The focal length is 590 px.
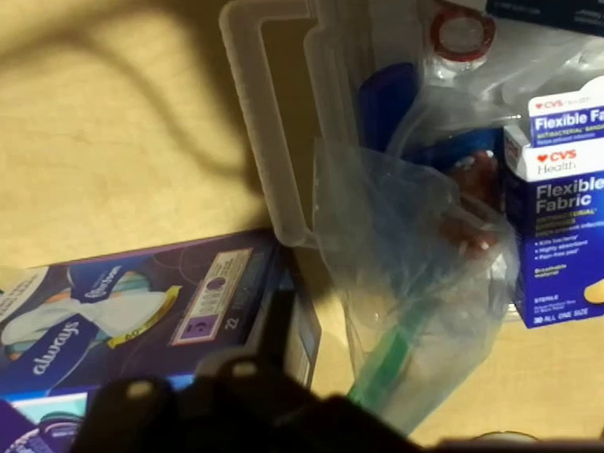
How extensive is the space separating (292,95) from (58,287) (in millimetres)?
201

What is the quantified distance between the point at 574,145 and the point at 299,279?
0.197 metres

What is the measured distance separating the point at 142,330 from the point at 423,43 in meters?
0.213

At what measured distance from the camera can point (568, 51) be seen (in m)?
0.277

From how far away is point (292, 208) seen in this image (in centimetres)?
32.8

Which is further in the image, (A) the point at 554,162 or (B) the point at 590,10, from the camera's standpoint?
(A) the point at 554,162

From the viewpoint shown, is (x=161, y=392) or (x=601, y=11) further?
(x=601, y=11)

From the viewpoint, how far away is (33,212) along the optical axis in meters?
0.411

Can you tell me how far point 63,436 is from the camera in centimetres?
30.9

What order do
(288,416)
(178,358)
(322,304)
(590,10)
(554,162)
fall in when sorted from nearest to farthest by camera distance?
1. (288,416)
2. (590,10)
3. (554,162)
4. (178,358)
5. (322,304)

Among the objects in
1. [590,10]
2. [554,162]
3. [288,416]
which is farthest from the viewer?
[554,162]

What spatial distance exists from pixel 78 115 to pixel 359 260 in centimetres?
19.3

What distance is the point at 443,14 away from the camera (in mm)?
295

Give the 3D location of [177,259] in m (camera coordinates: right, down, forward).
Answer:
(-0.079, 0.021, 0.381)

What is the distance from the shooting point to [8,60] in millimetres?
357

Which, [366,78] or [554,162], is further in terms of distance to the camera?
[366,78]

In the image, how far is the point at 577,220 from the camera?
28.1 cm

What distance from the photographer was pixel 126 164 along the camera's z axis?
15.02 inches

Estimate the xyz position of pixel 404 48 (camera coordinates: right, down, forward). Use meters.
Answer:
(0.054, -0.094, 0.310)

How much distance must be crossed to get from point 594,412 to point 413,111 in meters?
0.311

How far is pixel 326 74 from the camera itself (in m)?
0.280

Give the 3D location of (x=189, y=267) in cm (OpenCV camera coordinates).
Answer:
(-6.9, 2.6, 36.7)

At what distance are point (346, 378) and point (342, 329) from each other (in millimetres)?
51
